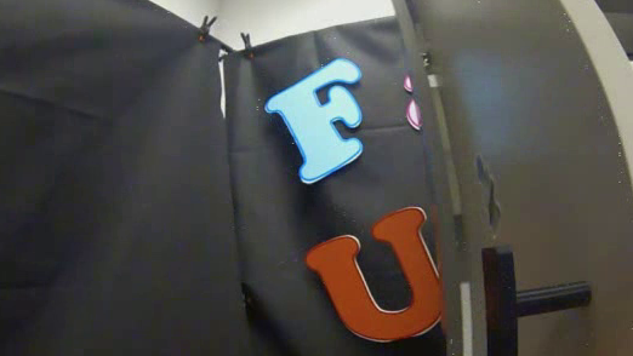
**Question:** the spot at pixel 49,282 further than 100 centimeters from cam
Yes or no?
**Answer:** no

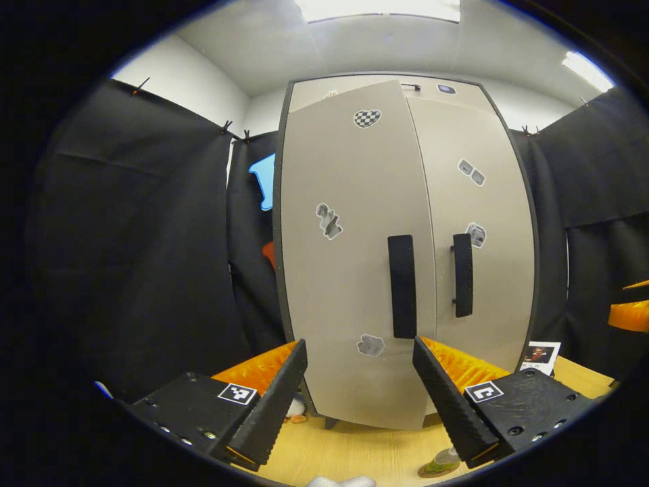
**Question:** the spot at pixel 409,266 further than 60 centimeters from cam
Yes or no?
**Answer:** no

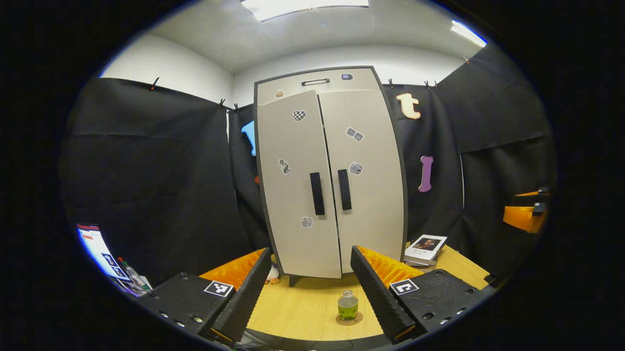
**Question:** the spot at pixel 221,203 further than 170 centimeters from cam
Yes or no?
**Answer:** no

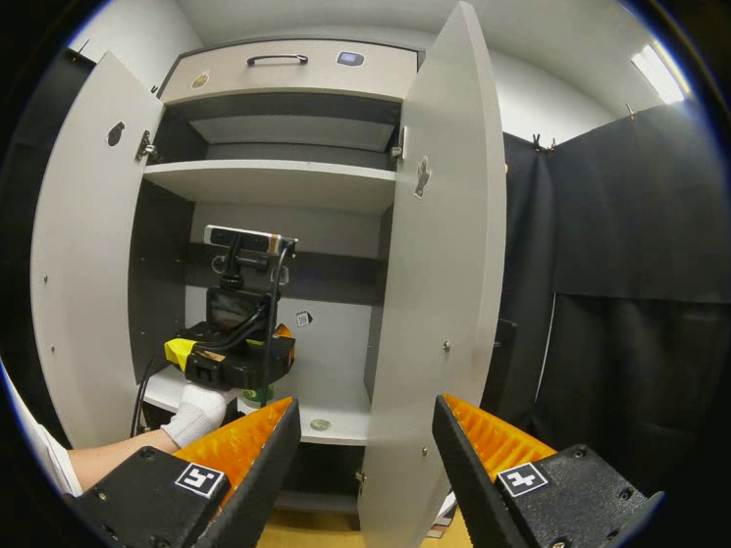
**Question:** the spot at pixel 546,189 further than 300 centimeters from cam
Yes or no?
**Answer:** no

